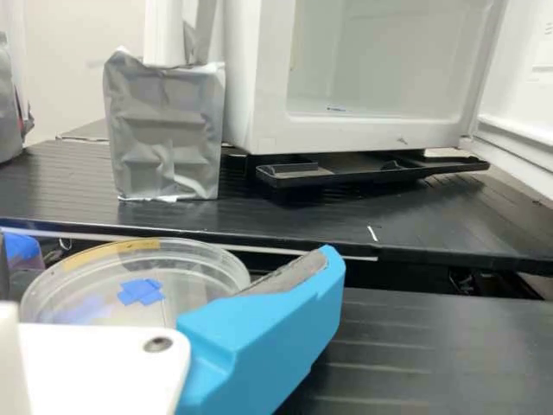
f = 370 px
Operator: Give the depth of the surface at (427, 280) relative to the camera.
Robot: 283mm
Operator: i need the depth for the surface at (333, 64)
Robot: 663mm
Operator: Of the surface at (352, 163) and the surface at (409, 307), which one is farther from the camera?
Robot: The surface at (352, 163)
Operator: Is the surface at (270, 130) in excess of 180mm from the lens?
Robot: Yes
